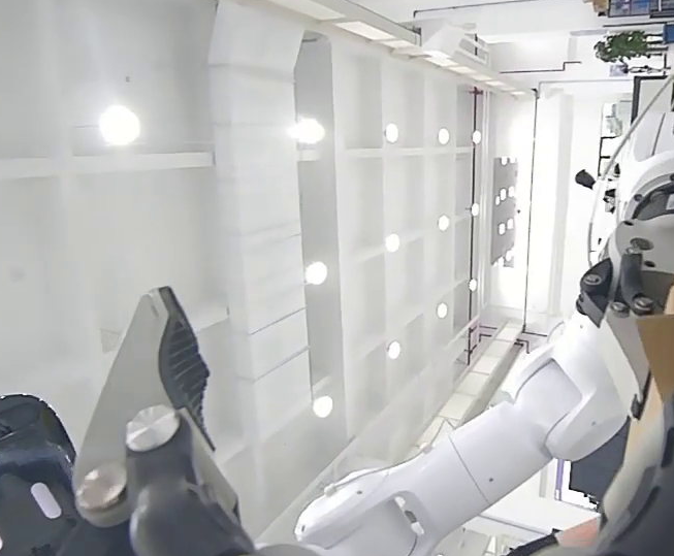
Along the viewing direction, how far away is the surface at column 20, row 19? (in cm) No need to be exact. About 318 centimeters.
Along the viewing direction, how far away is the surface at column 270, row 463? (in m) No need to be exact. About 4.78 meters.
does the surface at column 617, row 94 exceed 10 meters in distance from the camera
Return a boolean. False
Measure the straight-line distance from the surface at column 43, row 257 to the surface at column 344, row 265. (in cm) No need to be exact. About 253 centimeters.
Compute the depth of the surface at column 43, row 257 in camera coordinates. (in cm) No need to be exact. About 343 centimeters.
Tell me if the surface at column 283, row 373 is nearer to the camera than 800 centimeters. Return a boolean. True
